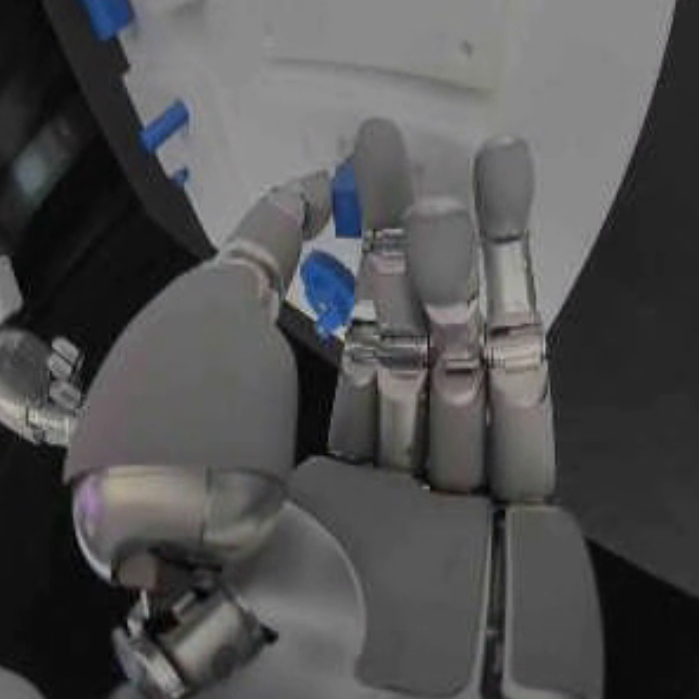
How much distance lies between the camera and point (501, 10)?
65 millimetres

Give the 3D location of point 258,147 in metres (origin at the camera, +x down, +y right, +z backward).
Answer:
(-0.104, -0.059, -0.186)

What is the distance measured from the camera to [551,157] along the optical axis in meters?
0.092

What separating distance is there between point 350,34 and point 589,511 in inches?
14.12

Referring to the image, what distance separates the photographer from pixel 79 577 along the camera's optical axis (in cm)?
55.3

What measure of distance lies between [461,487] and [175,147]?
29.2 cm

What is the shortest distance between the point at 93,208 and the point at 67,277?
273mm

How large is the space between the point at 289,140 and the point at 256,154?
43 millimetres

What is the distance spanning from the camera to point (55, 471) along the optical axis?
2.210 feet

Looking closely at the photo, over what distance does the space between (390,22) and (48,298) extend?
1586 mm

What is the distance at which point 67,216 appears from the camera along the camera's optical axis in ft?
3.032

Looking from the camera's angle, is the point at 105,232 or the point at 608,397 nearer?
the point at 608,397

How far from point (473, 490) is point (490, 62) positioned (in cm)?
10.1

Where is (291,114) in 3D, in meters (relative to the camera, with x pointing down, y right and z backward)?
(-0.097, -0.029, -0.146)

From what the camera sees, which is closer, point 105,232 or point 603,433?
point 603,433

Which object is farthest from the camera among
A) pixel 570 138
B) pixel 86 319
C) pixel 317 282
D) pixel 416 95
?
pixel 86 319

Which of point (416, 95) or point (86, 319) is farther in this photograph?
point (86, 319)

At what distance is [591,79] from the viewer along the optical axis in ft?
0.218

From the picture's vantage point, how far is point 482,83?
0.272 feet

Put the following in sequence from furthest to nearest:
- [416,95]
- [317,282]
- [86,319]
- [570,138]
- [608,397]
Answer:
[86,319], [317,282], [608,397], [416,95], [570,138]

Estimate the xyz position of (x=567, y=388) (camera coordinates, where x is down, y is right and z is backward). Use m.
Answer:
(0.024, 0.135, -0.177)

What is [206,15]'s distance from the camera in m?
0.127

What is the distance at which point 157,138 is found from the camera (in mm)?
174
